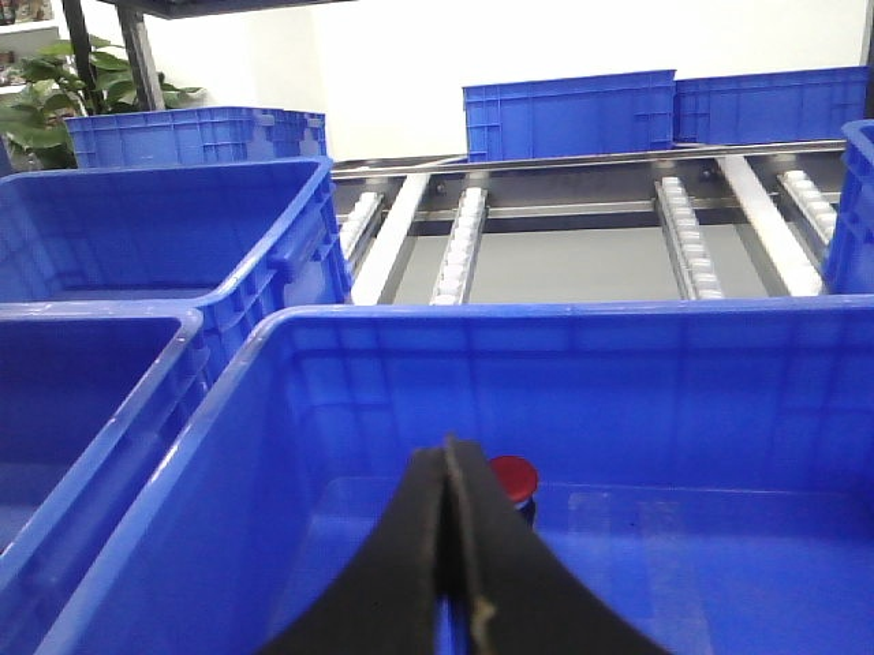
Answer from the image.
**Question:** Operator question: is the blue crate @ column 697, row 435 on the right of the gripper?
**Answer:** yes

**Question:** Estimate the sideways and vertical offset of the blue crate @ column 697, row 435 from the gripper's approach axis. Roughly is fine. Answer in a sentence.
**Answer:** To center the blue crate @ column 697, row 435 on the tool axis, the gripper moves 18 centimetres right and 17 centimetres down.

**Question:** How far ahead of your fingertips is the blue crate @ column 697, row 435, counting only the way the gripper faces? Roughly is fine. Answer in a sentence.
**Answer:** Projected onto the approach axis, the distance from the fingertips to the blue crate @ column 697, row 435 comes to 30 centimetres.

